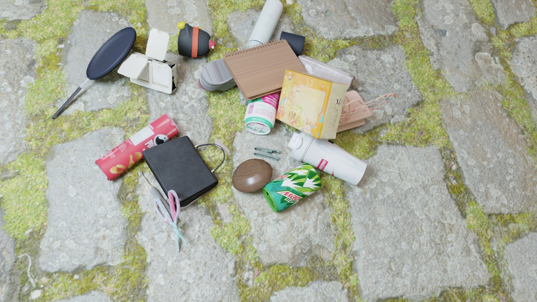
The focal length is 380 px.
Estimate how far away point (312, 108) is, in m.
0.992
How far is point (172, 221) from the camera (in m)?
0.978
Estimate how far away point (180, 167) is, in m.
1.022
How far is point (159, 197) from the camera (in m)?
1.026
